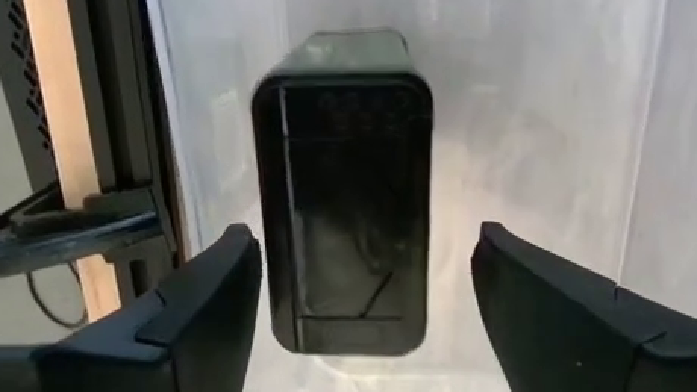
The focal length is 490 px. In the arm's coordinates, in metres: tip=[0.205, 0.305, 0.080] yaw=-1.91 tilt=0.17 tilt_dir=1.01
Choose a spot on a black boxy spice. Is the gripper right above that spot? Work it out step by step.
Black boxy spice: at (346, 191)
Where the gripper would land: (364, 252)
Gap right in the picture ≈ -0.003 m
Gap up in the picture ≈ 0.020 m
Picture right, in the arm's axes = (cos(yaw), sin(yaw)) = (cos(-1.91), sin(-1.91)) = (-0.333, -0.943)
Picture up, in the arm's axes = (-sin(yaw), cos(yaw)) = (0.943, -0.333)
Move = gap right × picture right + gap up × picture up = -0.003 × (-0.333, -0.943) + 0.020 × (0.943, -0.333) = (0.020, -0.004) m
Target = tip + move = (0.205, 0.305) + (0.020, -0.004) = (0.225, 0.301) m
Distance to move = √(0.020² + (-0.004)²) = 0.02040 m
Lined up (within 0.02 m)? 0.02040 ≥ 0.02, so no
